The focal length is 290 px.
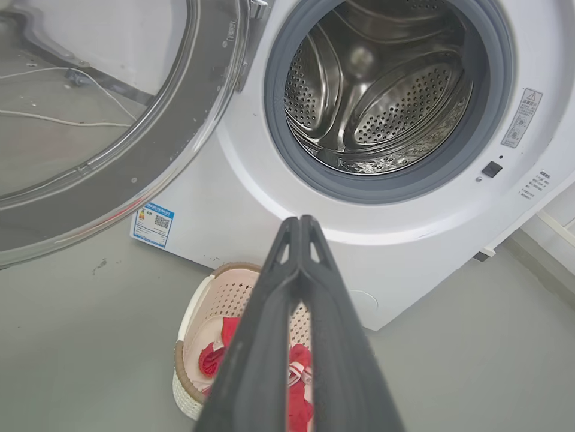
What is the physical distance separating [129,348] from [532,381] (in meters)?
1.109

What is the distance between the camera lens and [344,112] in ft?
2.586

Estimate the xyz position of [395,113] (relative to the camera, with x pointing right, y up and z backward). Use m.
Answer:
(0.289, 0.274, -0.767)

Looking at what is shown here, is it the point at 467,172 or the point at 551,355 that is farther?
the point at 551,355

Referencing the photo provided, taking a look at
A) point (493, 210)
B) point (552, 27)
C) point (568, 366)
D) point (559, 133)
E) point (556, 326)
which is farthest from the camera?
point (556, 326)

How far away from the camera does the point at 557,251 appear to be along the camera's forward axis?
5.241 ft

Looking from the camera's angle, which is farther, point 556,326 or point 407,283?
point 556,326

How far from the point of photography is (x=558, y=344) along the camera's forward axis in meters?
1.050

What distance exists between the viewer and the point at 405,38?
658 mm

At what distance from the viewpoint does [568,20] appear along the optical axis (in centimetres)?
30.1

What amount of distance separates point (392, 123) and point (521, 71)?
0.438 metres

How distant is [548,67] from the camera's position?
34.1 centimetres

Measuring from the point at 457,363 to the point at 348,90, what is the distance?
79.7 cm

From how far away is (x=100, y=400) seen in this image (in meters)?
0.442

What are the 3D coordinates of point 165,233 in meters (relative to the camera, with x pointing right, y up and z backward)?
(-0.241, -0.034, -0.599)

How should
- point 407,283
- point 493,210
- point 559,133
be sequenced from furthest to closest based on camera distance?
point 407,283 → point 493,210 → point 559,133

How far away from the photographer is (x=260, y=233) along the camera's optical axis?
1.837 feet

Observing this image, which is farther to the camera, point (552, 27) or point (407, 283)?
point (407, 283)

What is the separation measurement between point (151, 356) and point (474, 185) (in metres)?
0.605

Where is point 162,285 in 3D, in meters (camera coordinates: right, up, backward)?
(-0.250, -0.138, -0.605)

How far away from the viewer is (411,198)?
491 millimetres

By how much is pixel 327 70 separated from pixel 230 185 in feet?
1.417

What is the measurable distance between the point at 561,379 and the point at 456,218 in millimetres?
937
